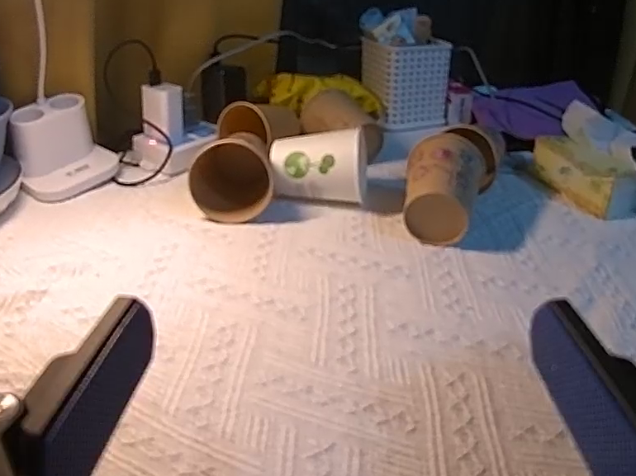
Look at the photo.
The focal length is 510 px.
After flipping this image so left swaps with right, is the desk lamp seen at (x=54, y=147) on the right or left? Format: JSON
Answer:
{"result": "right"}
Taking x to grow rightward, would the offset dx = x_centre - x_object for the desk lamp seen at (x=54, y=147) be negative or positive? Format: JSON
Answer:
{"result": "positive"}
